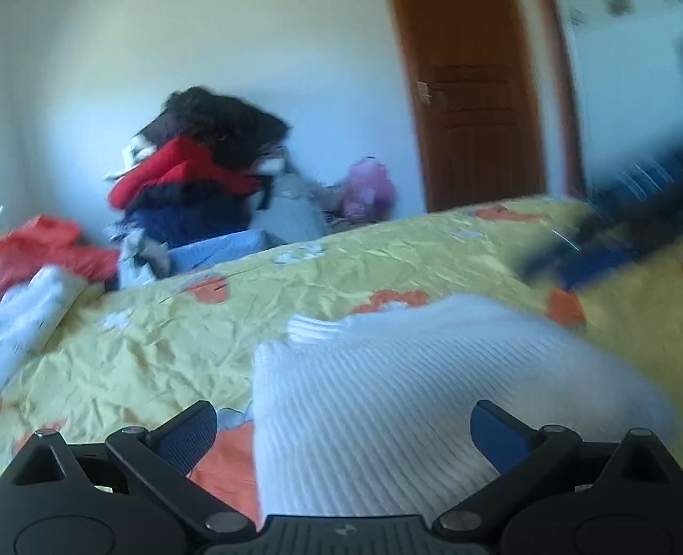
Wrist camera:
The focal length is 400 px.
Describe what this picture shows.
A gripper faces a white ribbed piece of clothing on a yellow bedspread with orange and white flowers, with a pile of clothes and a brown door in the background and a blurry dark object at the right.
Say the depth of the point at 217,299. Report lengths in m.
0.57 metres
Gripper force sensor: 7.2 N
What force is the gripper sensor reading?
7.2 N
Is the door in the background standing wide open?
No, it looks closed.
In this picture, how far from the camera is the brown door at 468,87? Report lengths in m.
2.19 metres
